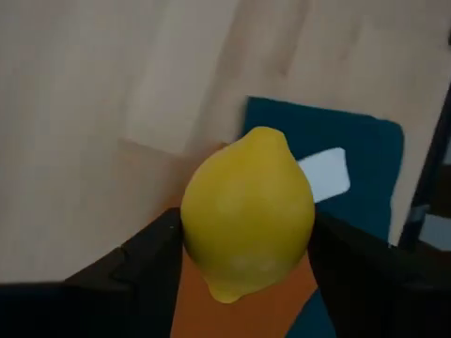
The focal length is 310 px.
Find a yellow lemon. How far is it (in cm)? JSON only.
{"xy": [247, 202], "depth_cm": 8.6}
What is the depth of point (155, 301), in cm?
7.3
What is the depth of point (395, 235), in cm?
26.0
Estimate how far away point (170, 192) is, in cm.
19.9
